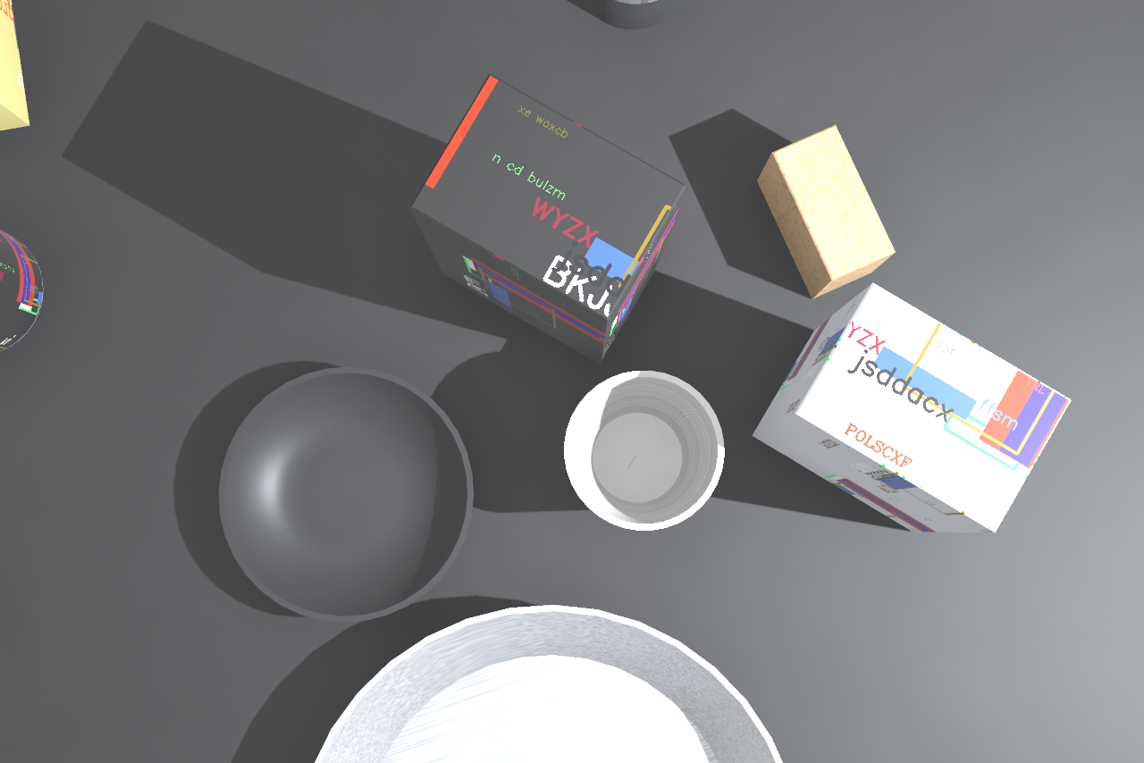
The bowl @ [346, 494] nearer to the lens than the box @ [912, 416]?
no

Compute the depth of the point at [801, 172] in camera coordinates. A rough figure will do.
approximately 74 centimeters

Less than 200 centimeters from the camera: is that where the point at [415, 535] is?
yes

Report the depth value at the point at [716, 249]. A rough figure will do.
approximately 80 centimeters

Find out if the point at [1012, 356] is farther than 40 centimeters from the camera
yes

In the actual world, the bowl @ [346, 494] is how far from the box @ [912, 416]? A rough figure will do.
approximately 30 centimeters

